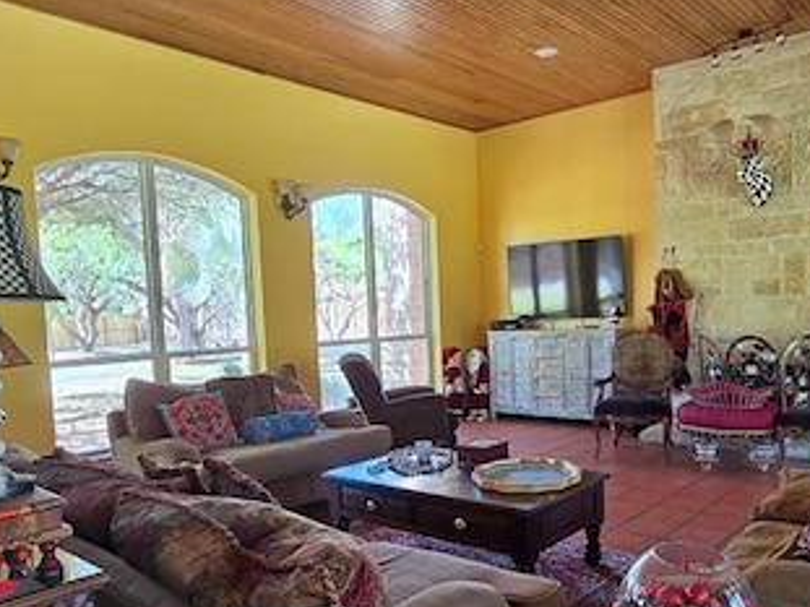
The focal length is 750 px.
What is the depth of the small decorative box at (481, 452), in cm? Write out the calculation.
Endpoints: (456, 459), (509, 443)
Actual size ≈ 26.3 cm
Size in pixels = sqrt((509 - 456)^2 + (459 - 443)^2) = 55 px
Depth = focal length * actual size / size in pixels = 750 * 26.3 / 55 = 358.6 cm
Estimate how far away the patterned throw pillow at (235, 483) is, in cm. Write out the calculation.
Endpoints: (203, 459), (279, 503)
Actual size ≈ 25.8 cm
Size in pixels = sqrt((279 - 203)^2 + (503 - 459)^2) = 88 px
Depth = focal length * actual size / size in pixels = 750 * 25.8 / 88 = 219.9 cm
